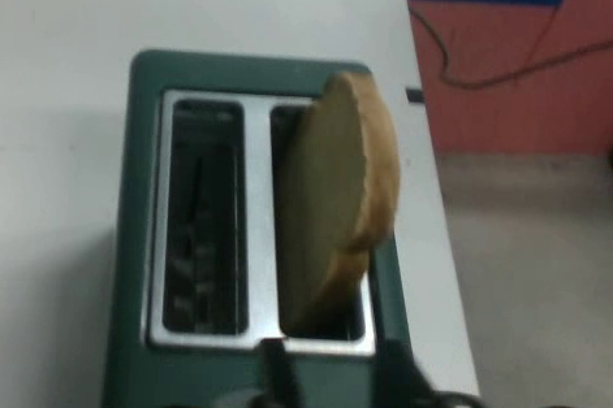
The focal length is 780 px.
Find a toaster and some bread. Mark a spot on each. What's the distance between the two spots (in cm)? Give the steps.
Toaster: at (126, 251), depth ≈ 33.5 cm
Bread: at (340, 202), depth ≈ 32.5 cm
Offset across the image ≈ 9.2 cm
Depth offset = 33.5 - 32.5 = 1.0 cm
Total distance = √(offset across the image² + depth offset²) = √(9.2² + 1.0²) = 9.3 cm
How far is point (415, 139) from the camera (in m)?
0.595
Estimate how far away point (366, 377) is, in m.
0.309
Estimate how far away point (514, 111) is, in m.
1.243
